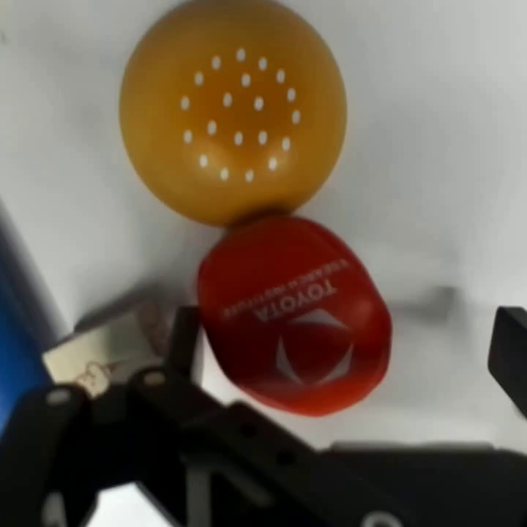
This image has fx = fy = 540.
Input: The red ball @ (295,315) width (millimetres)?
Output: 48 millimetres
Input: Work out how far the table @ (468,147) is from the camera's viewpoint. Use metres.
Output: 0.181 metres
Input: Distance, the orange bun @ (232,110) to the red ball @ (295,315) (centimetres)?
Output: 5.8 centimetres
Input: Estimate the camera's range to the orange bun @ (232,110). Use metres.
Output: 0.148 metres
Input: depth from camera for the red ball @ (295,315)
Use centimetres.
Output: 14.3 centimetres
